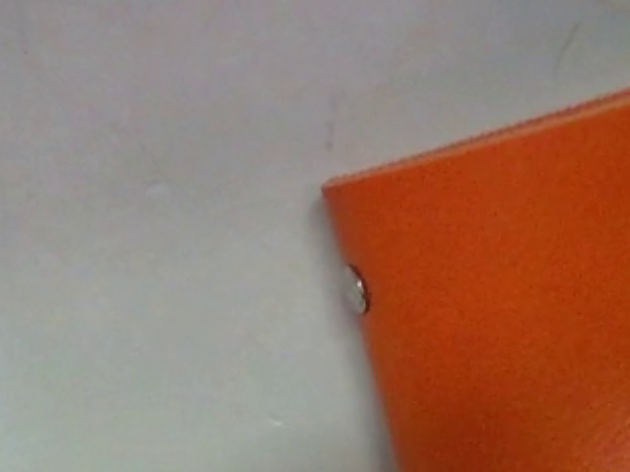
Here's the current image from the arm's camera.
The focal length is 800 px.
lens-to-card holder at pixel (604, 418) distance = 10.5 cm
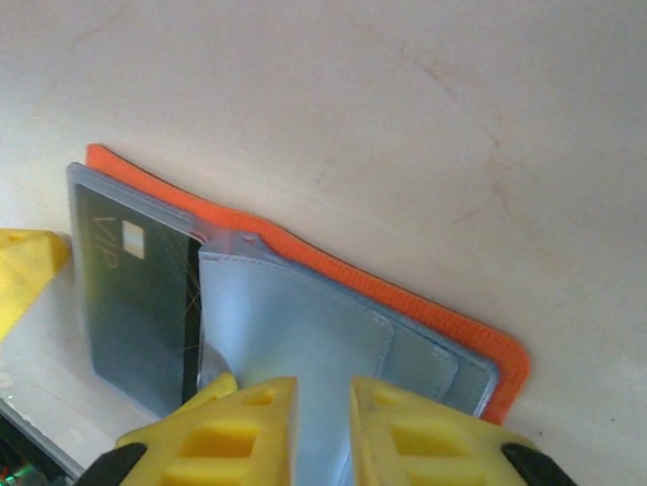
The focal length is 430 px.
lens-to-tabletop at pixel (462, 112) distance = 8.1 cm
